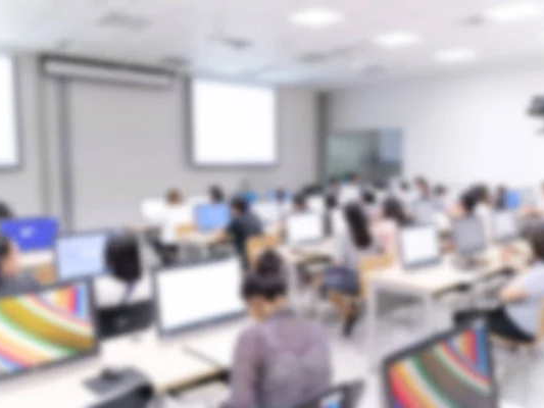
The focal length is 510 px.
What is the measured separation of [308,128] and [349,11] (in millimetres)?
6473

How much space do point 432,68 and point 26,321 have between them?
29.4 feet

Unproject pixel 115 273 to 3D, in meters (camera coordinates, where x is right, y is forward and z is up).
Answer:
(-0.84, 2.76, -0.38)

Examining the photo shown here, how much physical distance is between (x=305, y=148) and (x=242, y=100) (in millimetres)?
2260

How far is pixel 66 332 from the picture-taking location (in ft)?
7.27

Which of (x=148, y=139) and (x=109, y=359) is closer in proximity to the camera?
(x=109, y=359)

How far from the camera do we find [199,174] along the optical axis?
9963 millimetres

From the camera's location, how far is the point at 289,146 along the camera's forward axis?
1168 centimetres

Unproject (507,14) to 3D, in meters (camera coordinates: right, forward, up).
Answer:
(2.72, 5.88, 2.19)

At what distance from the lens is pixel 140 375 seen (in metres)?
2.06

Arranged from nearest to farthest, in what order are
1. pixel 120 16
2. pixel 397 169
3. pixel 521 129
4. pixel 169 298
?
1. pixel 169 298
2. pixel 120 16
3. pixel 521 129
4. pixel 397 169

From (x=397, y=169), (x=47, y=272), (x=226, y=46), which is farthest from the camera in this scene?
(x=397, y=169)

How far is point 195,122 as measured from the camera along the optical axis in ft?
31.9

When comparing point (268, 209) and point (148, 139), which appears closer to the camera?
point (268, 209)

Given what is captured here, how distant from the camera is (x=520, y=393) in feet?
11.4

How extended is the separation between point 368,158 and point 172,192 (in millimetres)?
5553

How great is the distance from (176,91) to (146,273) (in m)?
7.21

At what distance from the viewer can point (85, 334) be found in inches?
89.7

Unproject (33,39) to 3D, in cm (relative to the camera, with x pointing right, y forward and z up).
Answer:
(-322, 692, 223)

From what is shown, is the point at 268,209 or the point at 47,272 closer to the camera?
the point at 47,272

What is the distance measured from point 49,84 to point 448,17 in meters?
5.92

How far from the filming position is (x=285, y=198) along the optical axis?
357 inches

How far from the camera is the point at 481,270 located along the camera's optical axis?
14.3ft
